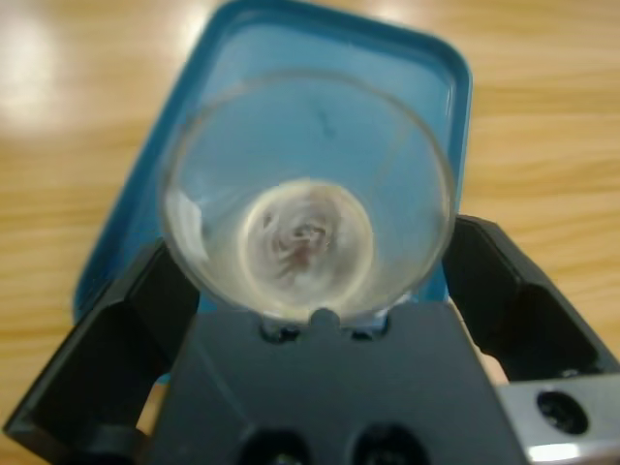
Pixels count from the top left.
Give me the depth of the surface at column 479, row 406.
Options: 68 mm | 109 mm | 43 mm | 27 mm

43 mm

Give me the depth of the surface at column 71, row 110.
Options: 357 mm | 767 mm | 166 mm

166 mm

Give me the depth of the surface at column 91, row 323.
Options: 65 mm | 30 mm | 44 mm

65 mm

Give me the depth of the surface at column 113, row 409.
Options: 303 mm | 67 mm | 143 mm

67 mm

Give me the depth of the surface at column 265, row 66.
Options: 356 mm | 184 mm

184 mm

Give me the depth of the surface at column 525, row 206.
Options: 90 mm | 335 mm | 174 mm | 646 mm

174 mm

